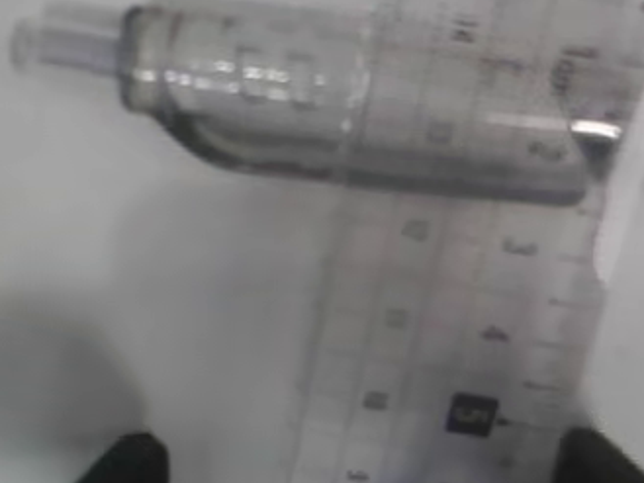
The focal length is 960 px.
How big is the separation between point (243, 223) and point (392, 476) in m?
0.034

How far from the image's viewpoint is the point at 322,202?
106mm

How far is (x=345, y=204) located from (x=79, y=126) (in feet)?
0.099

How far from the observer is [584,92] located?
92mm

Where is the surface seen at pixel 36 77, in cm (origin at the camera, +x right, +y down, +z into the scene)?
(-3.0, -1.7, 10.4)

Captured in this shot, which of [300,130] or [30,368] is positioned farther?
[30,368]

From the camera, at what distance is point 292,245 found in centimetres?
10.9

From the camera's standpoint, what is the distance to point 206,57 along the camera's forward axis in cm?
9.3

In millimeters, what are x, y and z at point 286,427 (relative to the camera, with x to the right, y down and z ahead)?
(-4, 23, 118)

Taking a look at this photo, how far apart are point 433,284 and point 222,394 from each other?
3.0 centimetres

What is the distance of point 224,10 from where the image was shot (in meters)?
0.097

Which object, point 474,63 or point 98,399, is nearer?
point 474,63

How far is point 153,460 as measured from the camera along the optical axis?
4.30 inches

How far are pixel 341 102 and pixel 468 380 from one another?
35 mm

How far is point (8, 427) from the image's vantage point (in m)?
0.121

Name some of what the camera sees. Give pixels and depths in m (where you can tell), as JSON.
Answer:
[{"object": "clear ruler", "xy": [468, 397]}, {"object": "pen", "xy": [302, 108], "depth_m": 0.093}]

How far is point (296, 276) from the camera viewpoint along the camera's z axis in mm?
110
